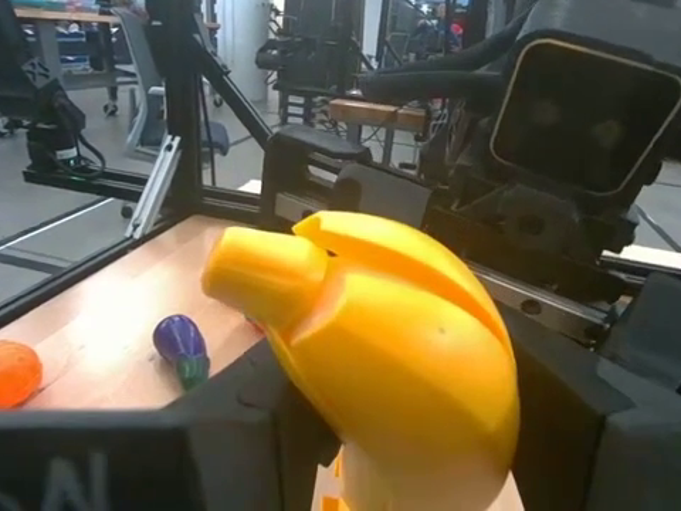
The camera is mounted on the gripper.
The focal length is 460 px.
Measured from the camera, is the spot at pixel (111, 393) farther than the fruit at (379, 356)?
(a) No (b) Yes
(b)
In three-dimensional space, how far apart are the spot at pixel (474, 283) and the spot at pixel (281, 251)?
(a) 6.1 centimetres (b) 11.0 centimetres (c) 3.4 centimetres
(c)
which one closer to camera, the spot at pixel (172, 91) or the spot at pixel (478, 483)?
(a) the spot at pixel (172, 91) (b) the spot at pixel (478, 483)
(b)
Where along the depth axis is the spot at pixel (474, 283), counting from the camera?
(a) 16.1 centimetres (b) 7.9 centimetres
(b)
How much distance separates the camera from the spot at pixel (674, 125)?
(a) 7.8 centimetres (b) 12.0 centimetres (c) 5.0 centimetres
(b)
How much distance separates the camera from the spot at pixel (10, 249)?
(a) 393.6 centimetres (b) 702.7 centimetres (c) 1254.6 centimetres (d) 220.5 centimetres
(d)
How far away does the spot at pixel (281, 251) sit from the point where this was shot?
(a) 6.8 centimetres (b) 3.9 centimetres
(a)
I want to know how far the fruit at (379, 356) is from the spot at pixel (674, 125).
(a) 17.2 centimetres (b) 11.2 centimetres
(b)
